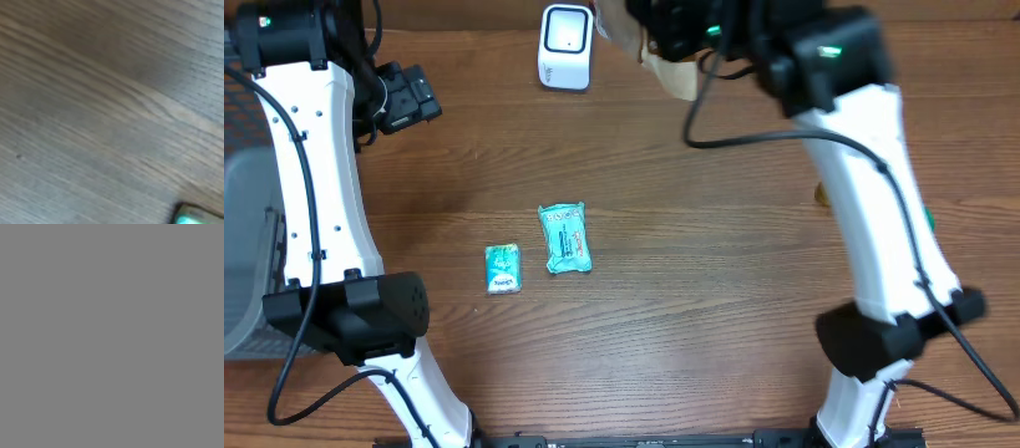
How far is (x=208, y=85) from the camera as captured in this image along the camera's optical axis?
1.089 feet

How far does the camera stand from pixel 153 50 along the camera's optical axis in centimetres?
32.9

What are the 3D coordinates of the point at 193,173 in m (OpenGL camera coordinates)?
(0.065, -0.049, -0.351)

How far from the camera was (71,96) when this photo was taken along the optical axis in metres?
0.34

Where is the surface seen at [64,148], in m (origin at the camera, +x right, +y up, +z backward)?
(-0.036, -0.028, -0.355)

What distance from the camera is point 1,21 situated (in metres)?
0.33

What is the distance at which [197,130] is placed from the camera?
0.34 meters

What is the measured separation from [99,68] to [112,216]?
12.2cm

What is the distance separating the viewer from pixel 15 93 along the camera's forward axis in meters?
0.35

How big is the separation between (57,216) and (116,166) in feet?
0.22

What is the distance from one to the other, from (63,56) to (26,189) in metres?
0.11

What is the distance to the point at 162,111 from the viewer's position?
340mm

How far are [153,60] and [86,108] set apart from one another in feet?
0.21

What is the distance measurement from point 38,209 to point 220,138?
158mm

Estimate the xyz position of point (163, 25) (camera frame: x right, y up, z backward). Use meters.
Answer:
(0.038, 0.064, -0.324)

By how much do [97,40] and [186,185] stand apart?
134 mm

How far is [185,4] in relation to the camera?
31.8 cm

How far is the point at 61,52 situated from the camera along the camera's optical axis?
336mm
